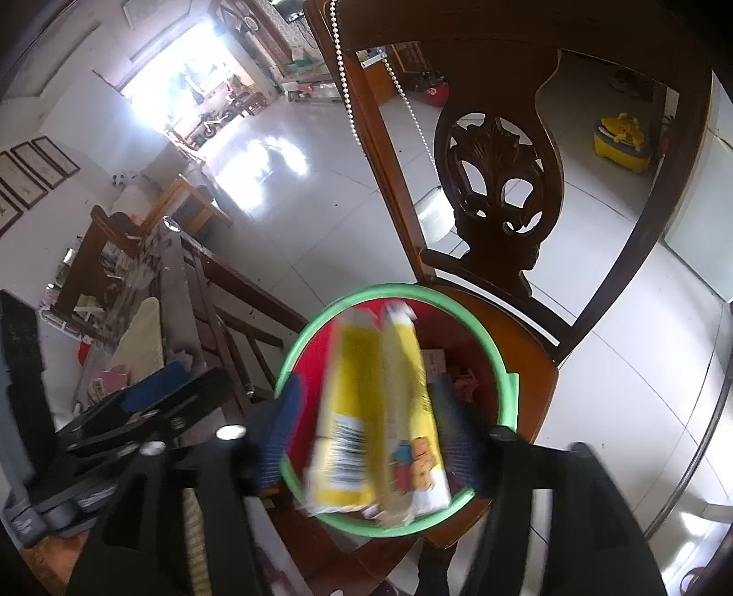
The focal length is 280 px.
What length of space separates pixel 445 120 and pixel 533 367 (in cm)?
41.6

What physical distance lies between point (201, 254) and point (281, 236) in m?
0.961

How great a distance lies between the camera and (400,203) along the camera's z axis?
438 mm

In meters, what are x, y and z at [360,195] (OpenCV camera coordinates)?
(-0.034, -0.612, 1.446)

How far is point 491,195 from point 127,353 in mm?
641

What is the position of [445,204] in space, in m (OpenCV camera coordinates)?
(0.155, -0.207, 0.519)

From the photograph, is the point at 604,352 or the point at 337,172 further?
the point at 337,172

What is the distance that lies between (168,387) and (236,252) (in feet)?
5.854

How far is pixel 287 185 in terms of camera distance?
1841mm

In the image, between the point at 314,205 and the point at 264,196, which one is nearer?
the point at 314,205

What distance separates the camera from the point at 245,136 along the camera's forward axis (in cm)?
309.8

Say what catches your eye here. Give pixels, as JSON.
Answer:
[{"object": "yellow wrapper", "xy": [367, 413]}]

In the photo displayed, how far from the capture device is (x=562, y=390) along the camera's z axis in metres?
0.706

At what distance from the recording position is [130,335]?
39.6 cm

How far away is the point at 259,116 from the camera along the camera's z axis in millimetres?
3378

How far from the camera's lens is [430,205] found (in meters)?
0.499

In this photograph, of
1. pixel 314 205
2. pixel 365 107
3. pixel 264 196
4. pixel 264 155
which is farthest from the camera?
pixel 264 155

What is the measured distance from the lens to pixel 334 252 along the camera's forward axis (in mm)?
1330
